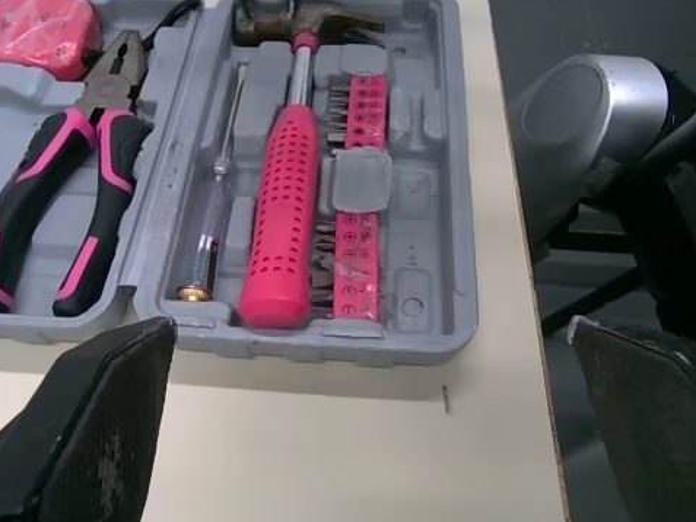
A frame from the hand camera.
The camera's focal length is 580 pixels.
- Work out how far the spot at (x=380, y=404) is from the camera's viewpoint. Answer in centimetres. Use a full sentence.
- Measured from the camera, the spot at (x=380, y=404) is 19.9 centimetres away.
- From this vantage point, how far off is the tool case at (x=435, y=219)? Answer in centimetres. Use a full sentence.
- The tool case at (x=435, y=219) sits 23.6 centimetres from the camera.
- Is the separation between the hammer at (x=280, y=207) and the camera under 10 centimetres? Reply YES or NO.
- NO
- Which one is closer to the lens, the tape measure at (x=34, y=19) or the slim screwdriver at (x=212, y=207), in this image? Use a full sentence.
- In this photo, of the tape measure at (x=34, y=19) and the slim screwdriver at (x=212, y=207), the one closer to the camera is the slim screwdriver.
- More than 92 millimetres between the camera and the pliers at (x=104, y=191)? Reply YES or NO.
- YES
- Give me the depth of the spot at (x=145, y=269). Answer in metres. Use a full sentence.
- The spot at (x=145, y=269) is at a depth of 0.202 metres.
